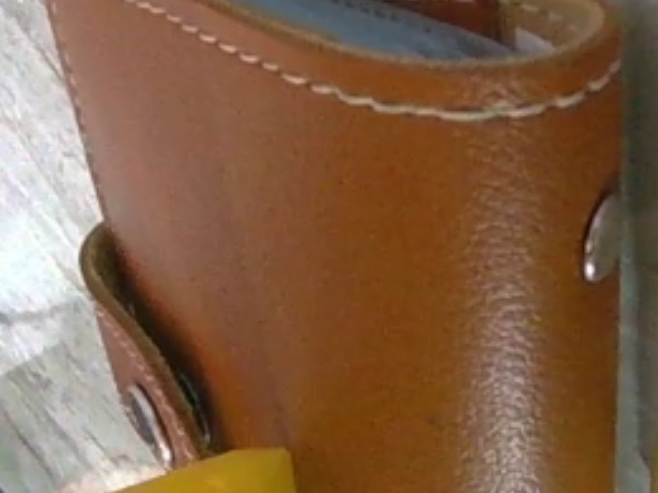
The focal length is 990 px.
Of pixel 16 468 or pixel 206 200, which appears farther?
pixel 16 468

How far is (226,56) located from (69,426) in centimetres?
21.5

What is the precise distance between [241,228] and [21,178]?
0.457 ft

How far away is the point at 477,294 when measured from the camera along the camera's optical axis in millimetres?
71

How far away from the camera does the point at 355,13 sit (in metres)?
0.08

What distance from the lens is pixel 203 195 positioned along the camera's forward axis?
0.301ft

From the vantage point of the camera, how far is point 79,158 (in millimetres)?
182

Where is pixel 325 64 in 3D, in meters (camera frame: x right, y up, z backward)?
(0.000, 0.013, -0.068)

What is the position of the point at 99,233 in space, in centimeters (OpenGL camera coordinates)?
(-2.8, 0.2, -12.9)

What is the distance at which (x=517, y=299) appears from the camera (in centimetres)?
7.1

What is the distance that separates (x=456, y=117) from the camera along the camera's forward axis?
6.3 cm

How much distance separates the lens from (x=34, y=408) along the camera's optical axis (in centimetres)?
29.9

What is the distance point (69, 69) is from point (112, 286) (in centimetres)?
2.7

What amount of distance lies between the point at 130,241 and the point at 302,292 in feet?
0.14

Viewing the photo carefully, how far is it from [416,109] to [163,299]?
0.184ft

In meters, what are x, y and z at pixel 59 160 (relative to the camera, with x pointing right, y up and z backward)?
(-0.049, 0.017, -0.191)

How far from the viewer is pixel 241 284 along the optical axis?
0.299ft

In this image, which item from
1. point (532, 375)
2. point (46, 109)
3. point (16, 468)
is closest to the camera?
point (532, 375)

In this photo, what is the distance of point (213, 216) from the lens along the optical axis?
9.2cm

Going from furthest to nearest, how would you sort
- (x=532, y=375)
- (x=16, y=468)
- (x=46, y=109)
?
(x=16, y=468) → (x=46, y=109) → (x=532, y=375)

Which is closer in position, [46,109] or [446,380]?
[446,380]

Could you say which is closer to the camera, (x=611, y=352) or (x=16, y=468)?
(x=611, y=352)

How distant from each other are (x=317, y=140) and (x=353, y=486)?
34mm
